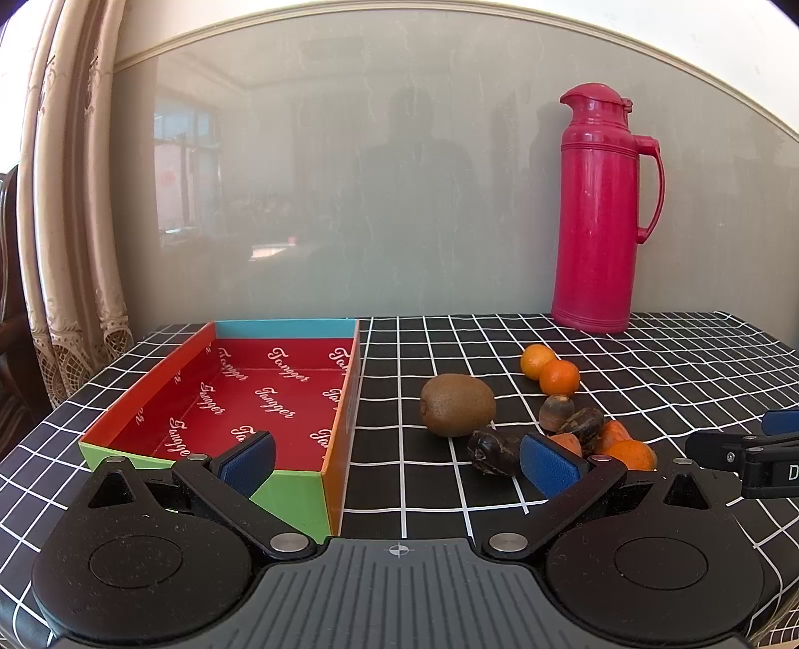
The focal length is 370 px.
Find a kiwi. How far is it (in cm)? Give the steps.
Position in the image: (456, 404)
Opposite edges: (420, 405), (495, 405)
Size in pixels = 495 - 420 = 75 px
Real size ~ 5.8 cm
Depth = focal length * real size / size in pixels = 370 * 5.8 / 75 = 28.6 cm
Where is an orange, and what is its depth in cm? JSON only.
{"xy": [537, 357], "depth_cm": 35.2}
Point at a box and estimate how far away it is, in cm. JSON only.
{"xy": [239, 379], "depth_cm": 36.5}
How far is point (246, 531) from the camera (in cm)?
6.2
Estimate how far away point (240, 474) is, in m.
0.102
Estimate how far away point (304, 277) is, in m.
0.580
